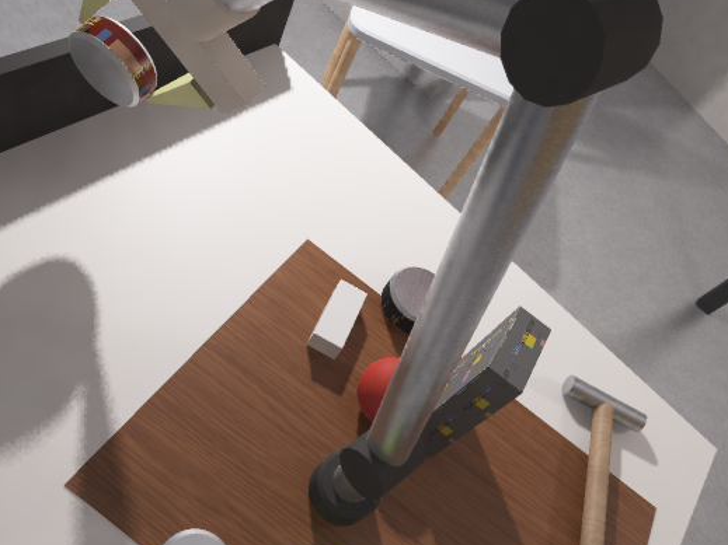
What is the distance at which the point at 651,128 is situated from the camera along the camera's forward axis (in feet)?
8.664

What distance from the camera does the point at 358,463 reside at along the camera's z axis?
1.791 feet

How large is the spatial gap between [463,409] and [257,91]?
0.352 metres

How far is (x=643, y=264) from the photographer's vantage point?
2.119 meters

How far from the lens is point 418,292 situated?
2.600 feet

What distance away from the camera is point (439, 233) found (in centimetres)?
91.8

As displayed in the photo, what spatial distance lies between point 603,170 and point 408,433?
206.1 centimetres

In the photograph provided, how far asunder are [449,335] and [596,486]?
1.432 feet

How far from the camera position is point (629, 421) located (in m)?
0.829

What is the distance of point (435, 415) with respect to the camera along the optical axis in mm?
662

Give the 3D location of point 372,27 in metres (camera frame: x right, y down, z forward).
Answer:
(0.018, -0.528, 1.427)

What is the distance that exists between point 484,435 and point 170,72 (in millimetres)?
605

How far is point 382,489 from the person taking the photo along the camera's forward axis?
0.534 m

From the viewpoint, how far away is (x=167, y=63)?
838mm

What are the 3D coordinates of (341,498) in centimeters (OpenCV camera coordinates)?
(-2.1, 21.4, 61.1)

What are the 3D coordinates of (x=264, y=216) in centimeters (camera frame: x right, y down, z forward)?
(-12.4, -6.9, 81.3)

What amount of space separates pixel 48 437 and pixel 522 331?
0.445 metres

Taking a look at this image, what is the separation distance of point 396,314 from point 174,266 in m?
0.261
